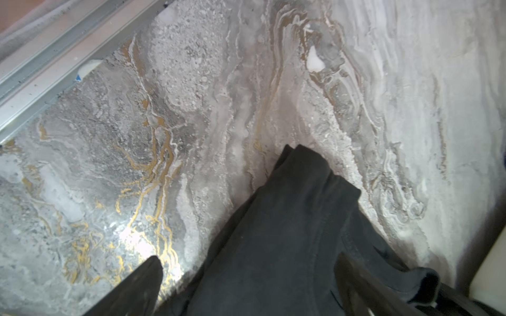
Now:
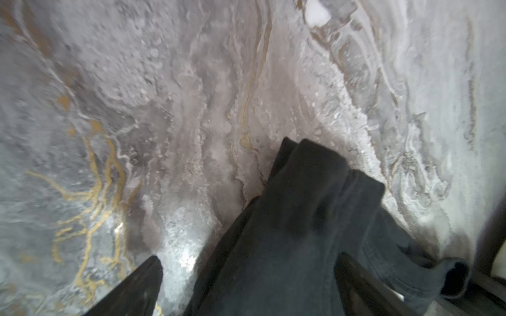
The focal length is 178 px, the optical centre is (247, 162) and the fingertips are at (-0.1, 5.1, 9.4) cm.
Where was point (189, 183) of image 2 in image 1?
[214, 170]
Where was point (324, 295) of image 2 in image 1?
[308, 273]
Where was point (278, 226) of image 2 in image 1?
[276, 204]
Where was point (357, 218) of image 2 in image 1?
[337, 212]
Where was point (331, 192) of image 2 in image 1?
[316, 185]
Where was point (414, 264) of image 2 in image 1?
[388, 265]
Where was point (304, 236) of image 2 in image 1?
[295, 217]
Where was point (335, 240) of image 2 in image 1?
[319, 227]
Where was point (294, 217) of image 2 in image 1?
[289, 200]
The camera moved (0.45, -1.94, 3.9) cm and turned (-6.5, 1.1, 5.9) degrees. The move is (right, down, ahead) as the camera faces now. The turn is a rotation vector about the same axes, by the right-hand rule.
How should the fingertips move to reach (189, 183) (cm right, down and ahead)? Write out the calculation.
In image 1: (214, 170)
Lens distortion: small
With the camera's turn undone = (214, 170) rotated by (6.5, -1.1, -5.9) degrees = (210, 153)
Disparity in y = 153 − 183 = -30 px
Pixels from centre = 153 − 162 = -9 px
Depth = (focal length × move down − pixels from centre × move ahead) ÷ disparity = (178 × (-1.94) − (-9) × 3.9) ÷ (-30) = (-345.32 − (-35.1)) ÷ (-30) = -310.22 ÷ (-30) = 10.3 cm
Right of the camera = (x − centre x) × depth ÷ focal length = (189 − 247) × 10.3 ÷ 178 = -3.4 cm
Down from the camera = (y − centre y) × depth ÷ focal length = (183 − 162) × 10.3 ÷ 178 = 1.2 cm
From the fingertips = (right, down, depth) − fingertips = (-3.4, 1.2, 10.3) − (-0.1, 5.1, 9.4) = (-3.3, -3.9, 0.9) cm
Between the fingers? no
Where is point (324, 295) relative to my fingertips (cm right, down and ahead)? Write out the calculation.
In image 1: (308, 273)
Lens distortion: small
With the camera's turn undone = (308, 273) rotated by (6.5, -1.1, -5.9) degrees = (310, 240)
Disparity in y = 240 − 295 = -55 px
Pixels from centre = 240 − 162 = 78 px
Depth = (focal length × move down − pixels from centre × move ahead) ÷ disparity = (178 × (-1.94) − 78 × 3.9) ÷ (-55) = (-345.32 − 304.2) ÷ (-55) = -649.52 ÷ (-55) = 11.8 cm
Right of the camera ≈ 5.1 cm
Down from the camera ≈ 8.3 cm
From the fingertips = (right, down, depth) − fingertips = (5.1, 8.3, 11.8) − (-0.1, 5.1, 9.4) = (5.2, 3.2, 2.4) cm
Between the fingers? no
